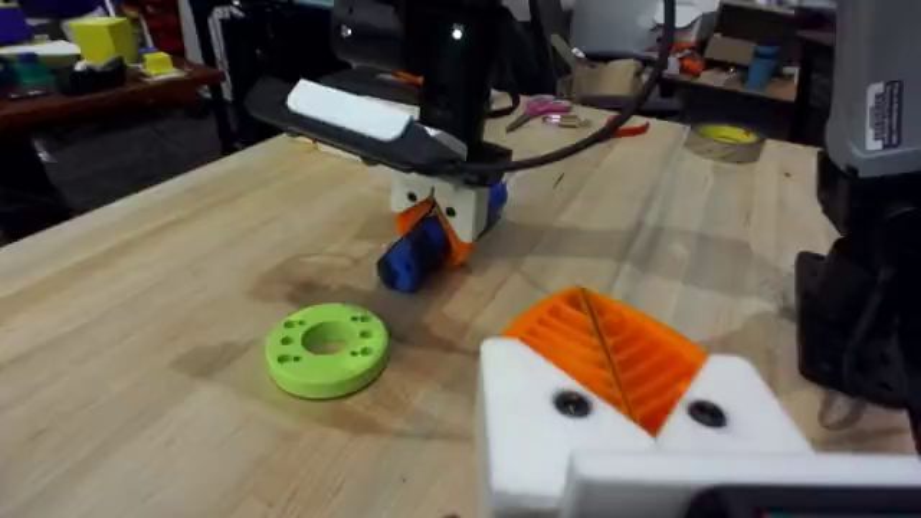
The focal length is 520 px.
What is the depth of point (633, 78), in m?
1.478
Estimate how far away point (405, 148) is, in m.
0.322
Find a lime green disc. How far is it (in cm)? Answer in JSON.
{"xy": [327, 343], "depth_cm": 40.9}
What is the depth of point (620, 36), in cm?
209.5
